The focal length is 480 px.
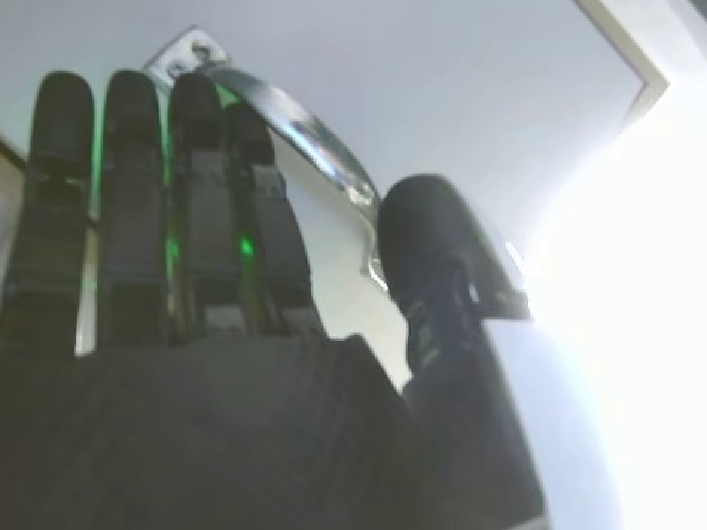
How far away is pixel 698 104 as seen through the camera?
56.3cm

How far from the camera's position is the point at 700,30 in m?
0.581

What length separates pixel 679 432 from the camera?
1.691ft

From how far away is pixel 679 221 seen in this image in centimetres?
53.9

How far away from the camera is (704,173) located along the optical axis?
0.554 meters

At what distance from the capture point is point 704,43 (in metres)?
0.579

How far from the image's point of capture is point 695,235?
0.541m

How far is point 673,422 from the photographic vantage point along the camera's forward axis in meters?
0.515

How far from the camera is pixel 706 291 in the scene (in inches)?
21.16
